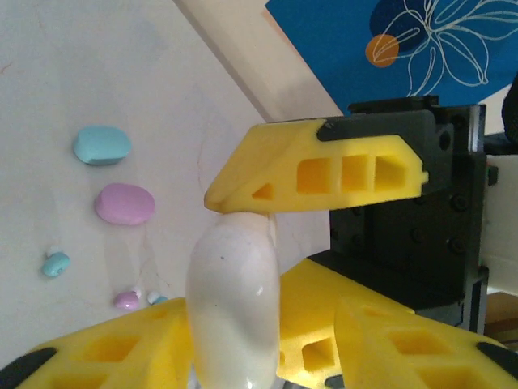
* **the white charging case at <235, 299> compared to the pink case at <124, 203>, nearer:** white charging case
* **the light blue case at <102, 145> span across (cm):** 5.8
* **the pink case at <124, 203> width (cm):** 6.0
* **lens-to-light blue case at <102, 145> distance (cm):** 34.3
